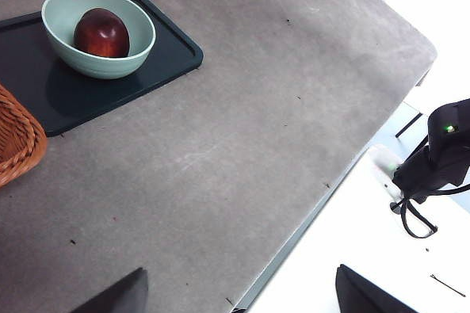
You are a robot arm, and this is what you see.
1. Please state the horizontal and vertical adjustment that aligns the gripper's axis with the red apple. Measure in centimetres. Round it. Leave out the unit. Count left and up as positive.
(16, 9)
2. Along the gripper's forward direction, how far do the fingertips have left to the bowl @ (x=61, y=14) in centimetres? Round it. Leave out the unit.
35
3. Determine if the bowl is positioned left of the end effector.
yes
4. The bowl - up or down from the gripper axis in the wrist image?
up
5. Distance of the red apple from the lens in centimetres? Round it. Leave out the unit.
40
